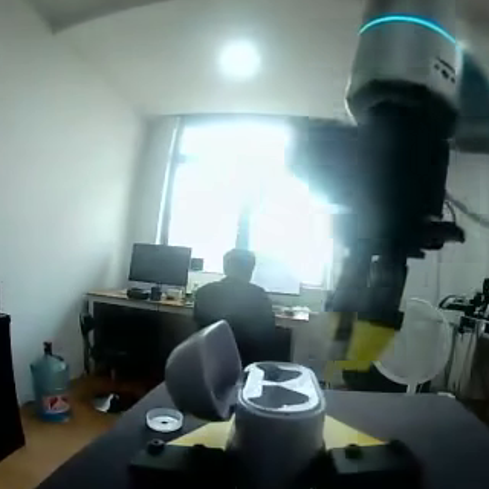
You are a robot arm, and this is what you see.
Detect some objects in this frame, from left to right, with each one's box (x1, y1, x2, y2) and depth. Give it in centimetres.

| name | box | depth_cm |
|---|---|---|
| blue water jug | [31, 342, 70, 422] | 148.9 |
| black computer monitor | [128, 243, 191, 287] | 261.1 |
| small white round lid | [145, 408, 183, 432] | 47.5 |
| white chair | [374, 298, 452, 394] | 115.9 |

